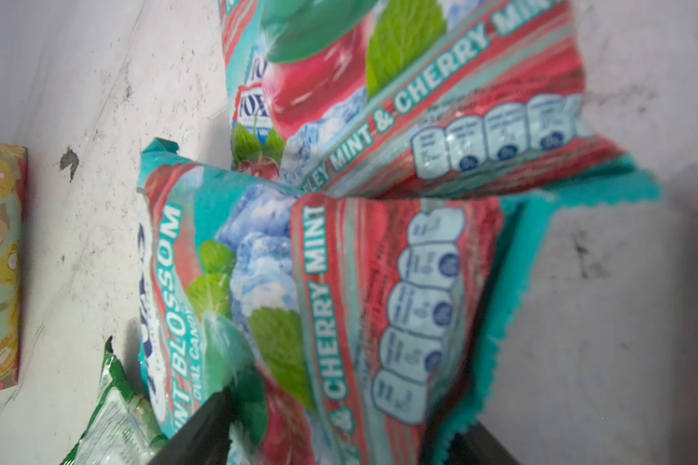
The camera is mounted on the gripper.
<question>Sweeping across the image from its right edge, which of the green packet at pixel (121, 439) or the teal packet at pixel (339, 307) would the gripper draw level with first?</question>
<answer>the teal packet</answer>
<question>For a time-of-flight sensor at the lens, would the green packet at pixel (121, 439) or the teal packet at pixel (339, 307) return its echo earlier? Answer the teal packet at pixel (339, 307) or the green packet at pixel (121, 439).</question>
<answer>the teal packet</answer>
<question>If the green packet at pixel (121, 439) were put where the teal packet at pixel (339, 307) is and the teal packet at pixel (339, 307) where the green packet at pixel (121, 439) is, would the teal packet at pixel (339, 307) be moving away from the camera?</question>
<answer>yes</answer>
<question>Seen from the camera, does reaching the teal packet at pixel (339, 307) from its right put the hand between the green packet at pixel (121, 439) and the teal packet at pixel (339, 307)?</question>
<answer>no</answer>
